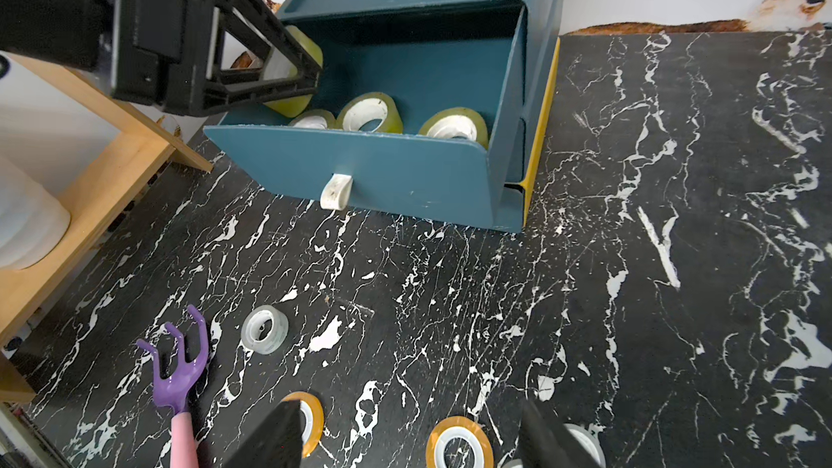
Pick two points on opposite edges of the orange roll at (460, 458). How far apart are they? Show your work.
Real span ≈ 5.3 cm
Opposite edges: (426, 462), (493, 456)
Span in the image = √((493 - 426)² + (462 - 456)²) = 67 px
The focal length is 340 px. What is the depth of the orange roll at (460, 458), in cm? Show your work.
Depth = focal length · real span / span in the image = 340 · 5.3 / 67 = 26.9 cm
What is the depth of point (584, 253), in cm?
32.9
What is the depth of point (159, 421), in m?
0.368
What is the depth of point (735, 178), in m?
0.323
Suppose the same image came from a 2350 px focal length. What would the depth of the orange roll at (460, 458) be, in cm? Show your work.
Depth = focal length · real span / span in the image = 2350 · 5.3 / 67 = 185.9 cm
